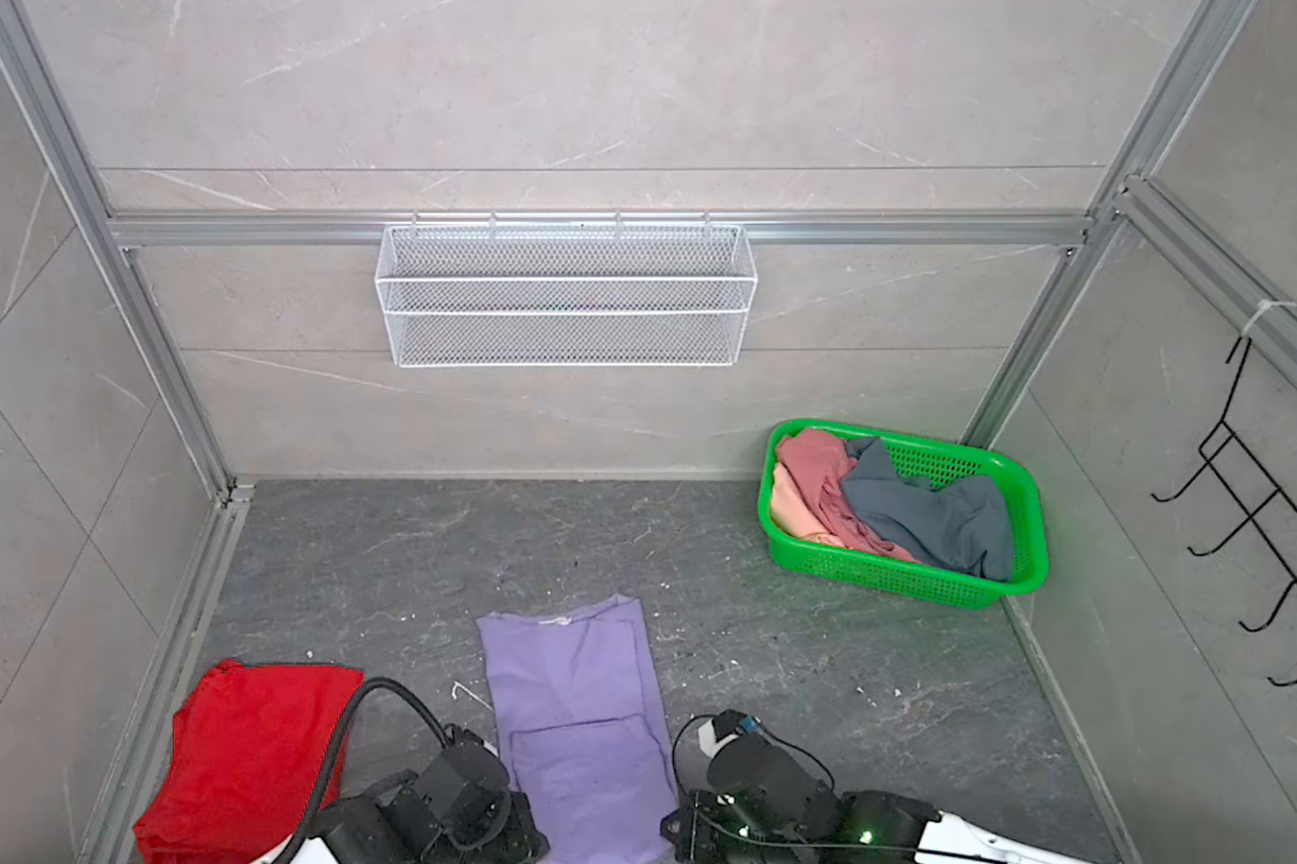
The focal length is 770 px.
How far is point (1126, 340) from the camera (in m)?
0.927
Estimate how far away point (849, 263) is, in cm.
99.0
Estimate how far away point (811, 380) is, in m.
1.122
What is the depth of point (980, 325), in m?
1.051
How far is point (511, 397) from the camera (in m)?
1.157
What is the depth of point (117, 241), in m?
0.924
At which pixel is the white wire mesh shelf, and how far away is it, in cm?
(443, 306), 89.5 cm
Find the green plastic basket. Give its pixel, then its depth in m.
(885, 514), 1.058 m
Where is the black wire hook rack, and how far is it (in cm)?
(1266, 502), 73.4 cm
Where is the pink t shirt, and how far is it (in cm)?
(809, 498), 106.0 cm
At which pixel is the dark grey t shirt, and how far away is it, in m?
(962, 523), 1.084 m
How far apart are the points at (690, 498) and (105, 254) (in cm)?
84.8
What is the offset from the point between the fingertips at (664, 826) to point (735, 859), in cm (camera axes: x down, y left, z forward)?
-1.2, -4.6, -11.3
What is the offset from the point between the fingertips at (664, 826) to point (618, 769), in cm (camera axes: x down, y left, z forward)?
-2.3, 3.8, 12.5
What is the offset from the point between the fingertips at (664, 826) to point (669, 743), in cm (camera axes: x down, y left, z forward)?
-5.2, -2.4, 13.3
